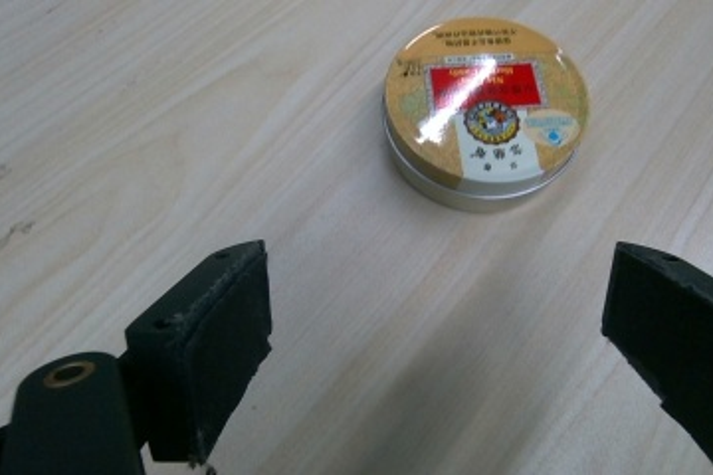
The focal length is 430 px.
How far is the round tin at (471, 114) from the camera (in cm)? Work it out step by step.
Physical size ≈ 6.8 cm
Edge pixels: (385, 114), (587, 114)
Apparent size = 587 − 385 = 202 px
Depth = focal length × physical size ÷ apparent size = 430 × 6.8 ÷ 202 = 14.5 cm
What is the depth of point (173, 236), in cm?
15.0
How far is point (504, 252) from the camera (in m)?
0.151
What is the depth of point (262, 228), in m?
0.152
